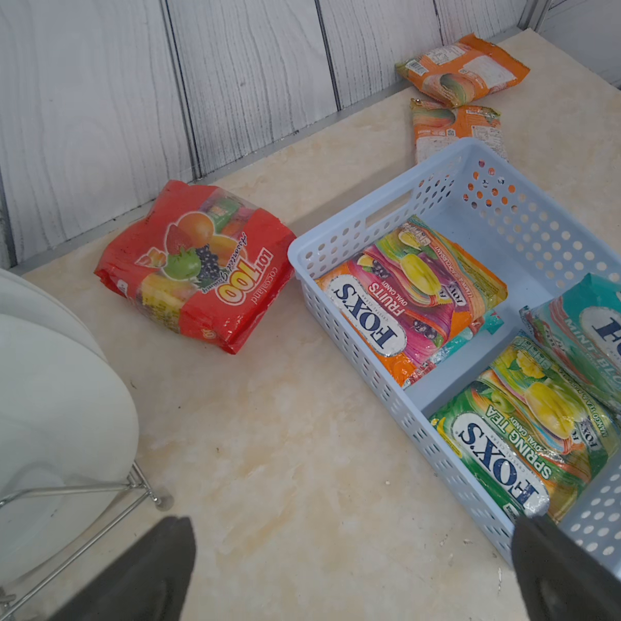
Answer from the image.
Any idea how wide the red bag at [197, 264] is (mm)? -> 151 millimeters
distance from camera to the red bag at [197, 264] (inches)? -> 13.2 inches
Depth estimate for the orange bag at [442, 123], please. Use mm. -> 474 millimeters
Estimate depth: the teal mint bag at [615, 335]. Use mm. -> 235 millimeters
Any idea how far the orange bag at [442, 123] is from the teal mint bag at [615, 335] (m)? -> 0.359 meters
